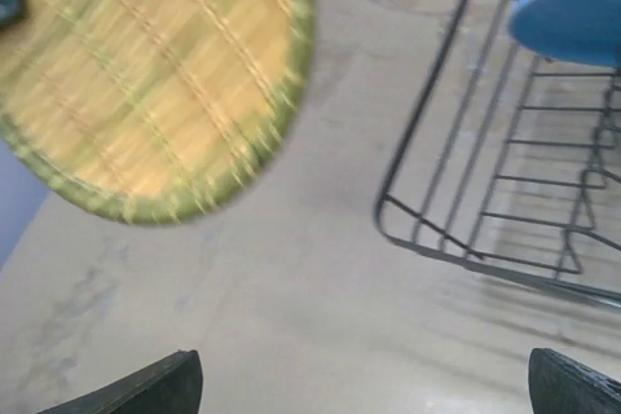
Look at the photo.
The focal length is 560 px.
- Given the rack located at column 590, row 181, is the yellow dark-rimmed plate located at column 140, row 84 left or right of it in the image?
- Left
- From where the camera sits, is the rack located at column 590, row 181 farther or closer than the yellow dark-rimmed plate located at column 140, row 84?
- Farther
- For the rack located at column 590, row 181 to reach the yellow dark-rimmed plate located at column 140, row 84, which vertical direction in the image does it need to move?
- Up
